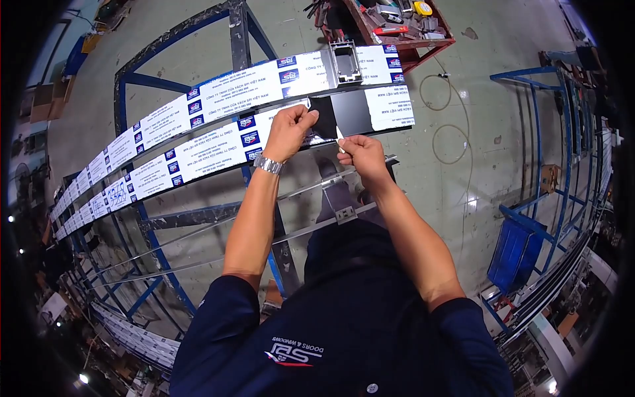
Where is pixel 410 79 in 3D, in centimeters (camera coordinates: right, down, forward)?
(60.7, -75.9, 112.0)

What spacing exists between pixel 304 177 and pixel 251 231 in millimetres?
993

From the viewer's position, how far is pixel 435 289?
27.3cm

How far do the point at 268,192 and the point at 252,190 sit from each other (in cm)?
2.8

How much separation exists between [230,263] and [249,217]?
9.6 cm

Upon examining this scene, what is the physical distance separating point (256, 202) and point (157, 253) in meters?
0.653

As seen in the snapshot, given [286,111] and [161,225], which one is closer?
[286,111]

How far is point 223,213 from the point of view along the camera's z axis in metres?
0.538

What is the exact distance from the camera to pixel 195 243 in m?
1.497

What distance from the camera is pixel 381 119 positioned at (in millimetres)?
420

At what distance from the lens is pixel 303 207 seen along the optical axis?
4.494 ft

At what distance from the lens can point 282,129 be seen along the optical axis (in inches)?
13.12

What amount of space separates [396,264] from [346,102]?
1.166 ft

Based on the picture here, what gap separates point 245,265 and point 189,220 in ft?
1.149

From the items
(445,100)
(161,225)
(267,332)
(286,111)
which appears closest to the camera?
(267,332)

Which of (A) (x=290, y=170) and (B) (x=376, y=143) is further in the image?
(A) (x=290, y=170)

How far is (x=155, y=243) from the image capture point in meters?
0.602

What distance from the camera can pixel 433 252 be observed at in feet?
0.955

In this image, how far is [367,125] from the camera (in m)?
0.426

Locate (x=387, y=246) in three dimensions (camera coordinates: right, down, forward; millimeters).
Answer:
(153, 124, 435)

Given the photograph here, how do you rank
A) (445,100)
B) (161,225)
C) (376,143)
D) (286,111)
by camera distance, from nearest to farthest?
(286,111)
(376,143)
(161,225)
(445,100)

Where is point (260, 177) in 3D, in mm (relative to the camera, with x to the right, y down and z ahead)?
(-104, -25, 342)

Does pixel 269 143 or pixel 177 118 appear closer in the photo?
pixel 269 143
